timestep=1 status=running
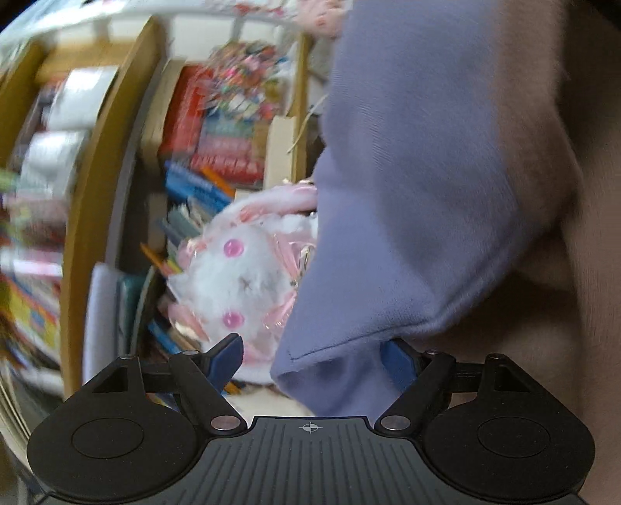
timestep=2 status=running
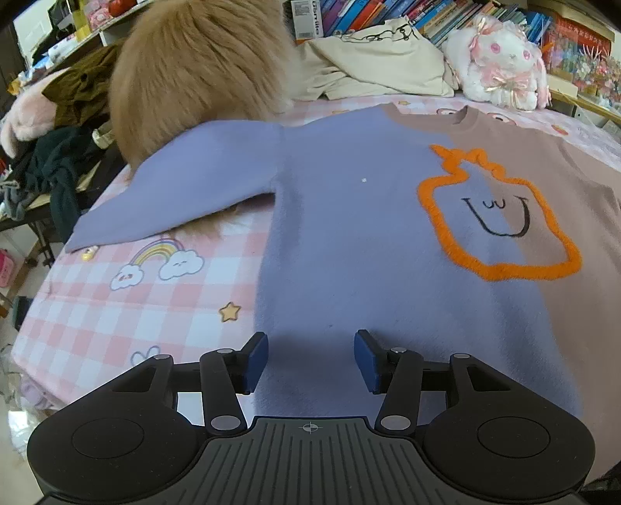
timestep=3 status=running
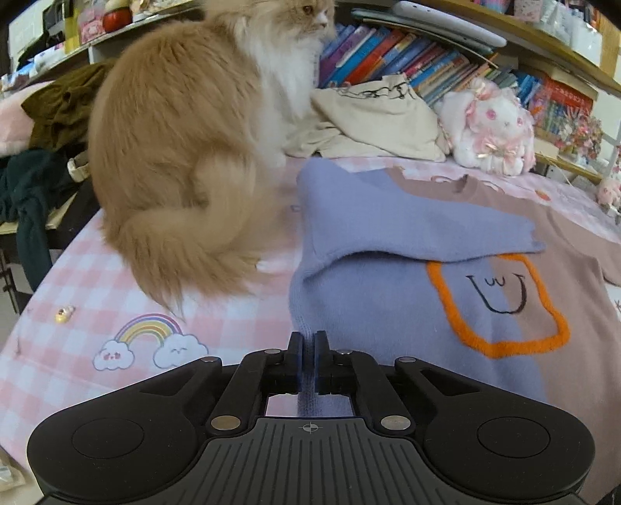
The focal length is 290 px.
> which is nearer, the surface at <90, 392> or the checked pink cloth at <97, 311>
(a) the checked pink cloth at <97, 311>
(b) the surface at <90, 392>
b
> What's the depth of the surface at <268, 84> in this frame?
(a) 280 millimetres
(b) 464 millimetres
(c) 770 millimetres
a
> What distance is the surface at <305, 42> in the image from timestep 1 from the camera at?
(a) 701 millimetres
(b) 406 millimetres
b
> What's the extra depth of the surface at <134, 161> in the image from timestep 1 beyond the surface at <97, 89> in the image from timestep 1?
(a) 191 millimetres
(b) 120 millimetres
b
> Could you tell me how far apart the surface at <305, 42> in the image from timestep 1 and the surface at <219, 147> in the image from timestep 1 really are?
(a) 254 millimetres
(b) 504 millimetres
a
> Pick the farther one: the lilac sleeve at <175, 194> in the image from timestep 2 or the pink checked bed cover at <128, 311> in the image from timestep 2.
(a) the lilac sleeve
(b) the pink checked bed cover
a
